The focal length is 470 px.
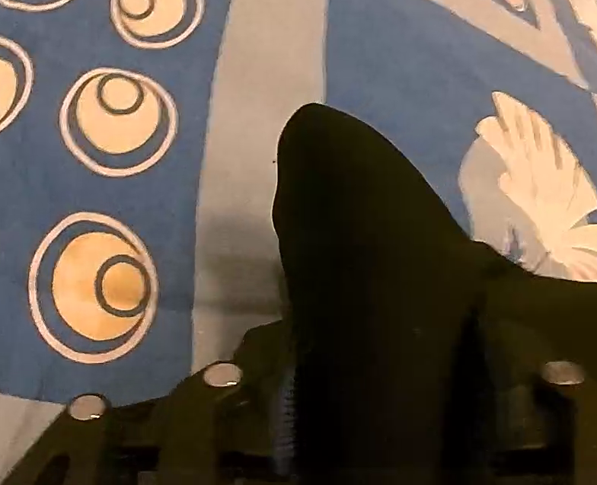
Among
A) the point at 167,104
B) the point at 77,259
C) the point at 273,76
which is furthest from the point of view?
the point at 273,76

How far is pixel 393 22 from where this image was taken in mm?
199

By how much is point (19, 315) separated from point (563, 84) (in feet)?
1.063

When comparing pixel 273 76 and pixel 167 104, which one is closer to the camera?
pixel 167 104

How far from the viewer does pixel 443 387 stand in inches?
3.71

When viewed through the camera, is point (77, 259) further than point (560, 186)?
No

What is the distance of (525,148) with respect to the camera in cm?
21.2

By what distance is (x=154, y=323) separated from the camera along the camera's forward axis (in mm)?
113

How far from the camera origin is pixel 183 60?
142mm

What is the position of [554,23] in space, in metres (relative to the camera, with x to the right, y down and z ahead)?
(0.203, -0.173, 0.305)

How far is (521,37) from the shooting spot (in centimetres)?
26.3

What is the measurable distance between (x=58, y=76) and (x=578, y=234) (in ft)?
0.775

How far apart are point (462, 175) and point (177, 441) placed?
0.507ft

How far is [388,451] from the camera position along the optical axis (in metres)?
0.086

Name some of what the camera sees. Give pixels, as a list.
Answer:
- black pants (375,207)

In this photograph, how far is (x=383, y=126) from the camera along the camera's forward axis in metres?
0.171

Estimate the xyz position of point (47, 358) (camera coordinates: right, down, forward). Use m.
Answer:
(-0.061, 0.029, 0.099)

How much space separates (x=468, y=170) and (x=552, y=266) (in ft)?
0.198
